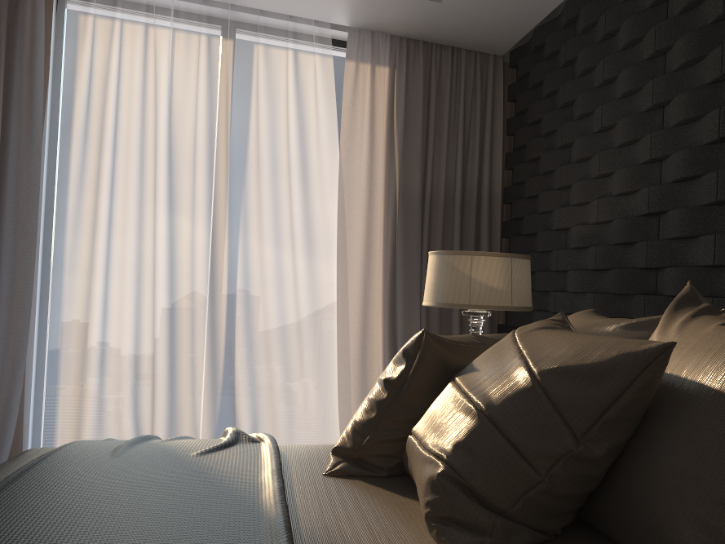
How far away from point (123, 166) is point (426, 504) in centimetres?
283

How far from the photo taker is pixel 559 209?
3326mm

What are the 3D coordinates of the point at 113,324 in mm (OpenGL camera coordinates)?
(-1202, -254, -3615)

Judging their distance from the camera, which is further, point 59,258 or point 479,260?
point 59,258

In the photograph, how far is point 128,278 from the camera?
3660 millimetres

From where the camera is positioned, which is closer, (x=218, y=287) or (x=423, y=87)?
(x=218, y=287)

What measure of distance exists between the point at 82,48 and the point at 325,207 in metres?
1.40

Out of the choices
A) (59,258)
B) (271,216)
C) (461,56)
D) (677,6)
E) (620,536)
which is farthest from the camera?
(461,56)

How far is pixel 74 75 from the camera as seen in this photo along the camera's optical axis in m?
3.58

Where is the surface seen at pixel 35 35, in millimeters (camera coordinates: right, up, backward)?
(-1519, 1106, -3515)

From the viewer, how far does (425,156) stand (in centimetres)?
416

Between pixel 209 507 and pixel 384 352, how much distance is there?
2.63 m

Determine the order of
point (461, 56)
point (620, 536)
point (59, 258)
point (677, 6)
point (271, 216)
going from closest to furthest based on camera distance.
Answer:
point (620, 536)
point (677, 6)
point (59, 258)
point (271, 216)
point (461, 56)

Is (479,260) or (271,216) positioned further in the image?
(271,216)

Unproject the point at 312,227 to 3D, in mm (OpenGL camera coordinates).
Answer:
(-265, 239, -3933)

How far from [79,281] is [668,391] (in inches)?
118

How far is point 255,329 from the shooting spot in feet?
12.6

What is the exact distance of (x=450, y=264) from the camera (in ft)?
9.30

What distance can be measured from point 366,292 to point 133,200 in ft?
4.19

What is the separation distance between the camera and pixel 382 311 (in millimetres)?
4043

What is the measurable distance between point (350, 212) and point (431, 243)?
507 mm

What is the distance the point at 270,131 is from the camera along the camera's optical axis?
389cm

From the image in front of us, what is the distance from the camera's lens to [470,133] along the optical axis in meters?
4.23
